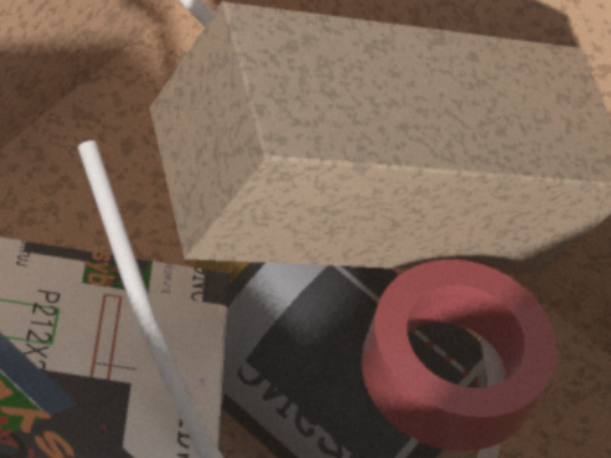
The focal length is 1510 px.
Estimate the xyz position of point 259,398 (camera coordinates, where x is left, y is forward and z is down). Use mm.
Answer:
(15, 480, 54)

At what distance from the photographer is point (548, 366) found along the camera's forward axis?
0.409 meters

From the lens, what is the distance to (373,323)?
41.0cm

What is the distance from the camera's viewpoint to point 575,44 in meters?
0.476

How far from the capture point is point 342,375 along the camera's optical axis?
470mm

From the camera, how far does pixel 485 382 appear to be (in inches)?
18.89

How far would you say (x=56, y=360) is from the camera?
41.8 centimetres

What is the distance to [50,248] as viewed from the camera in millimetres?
454

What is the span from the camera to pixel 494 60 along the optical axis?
418 mm

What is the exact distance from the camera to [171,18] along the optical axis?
608mm
